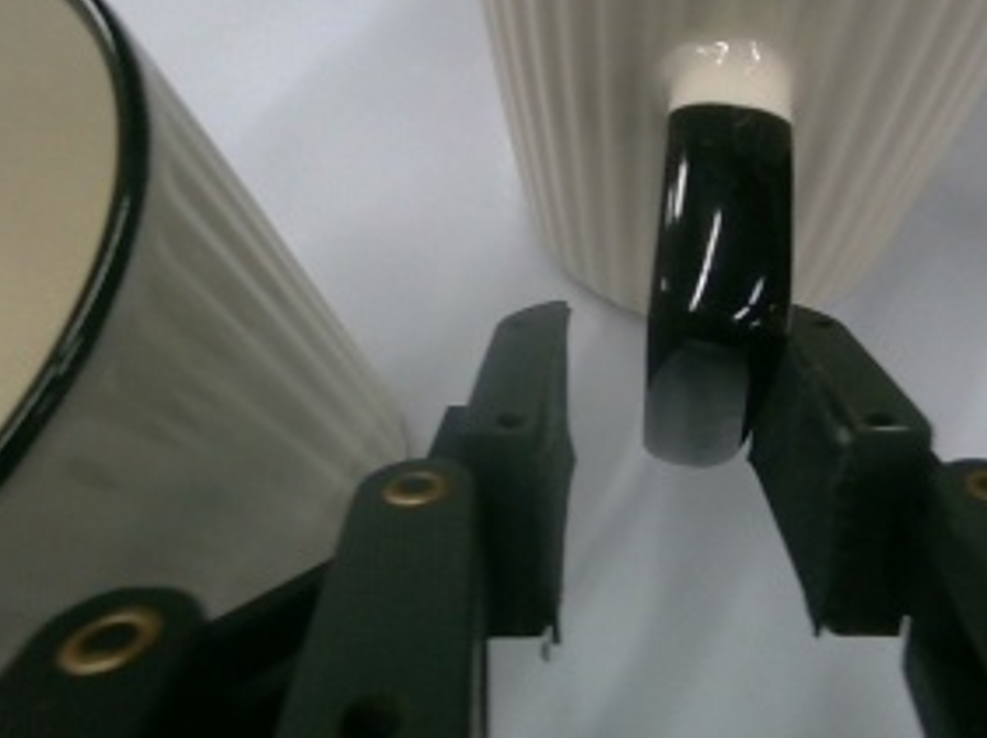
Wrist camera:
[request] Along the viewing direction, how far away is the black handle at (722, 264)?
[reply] 73 millimeters from the camera.
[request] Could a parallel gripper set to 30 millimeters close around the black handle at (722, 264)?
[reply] yes
